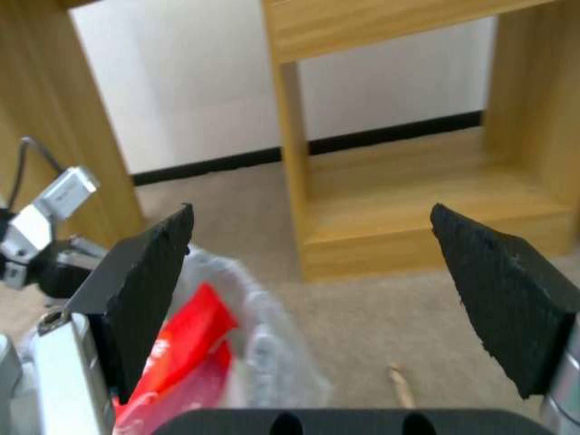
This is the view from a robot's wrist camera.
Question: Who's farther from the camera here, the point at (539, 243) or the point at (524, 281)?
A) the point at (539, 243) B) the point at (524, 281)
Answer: A)

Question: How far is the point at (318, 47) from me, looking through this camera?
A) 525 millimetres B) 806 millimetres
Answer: A)

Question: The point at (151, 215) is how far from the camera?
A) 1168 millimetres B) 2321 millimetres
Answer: A)

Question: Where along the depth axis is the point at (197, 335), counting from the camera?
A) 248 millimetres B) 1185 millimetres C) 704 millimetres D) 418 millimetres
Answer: A)

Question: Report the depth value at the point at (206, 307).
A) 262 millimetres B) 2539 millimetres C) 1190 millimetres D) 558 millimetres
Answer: A)

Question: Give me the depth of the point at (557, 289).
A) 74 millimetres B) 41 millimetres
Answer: A)

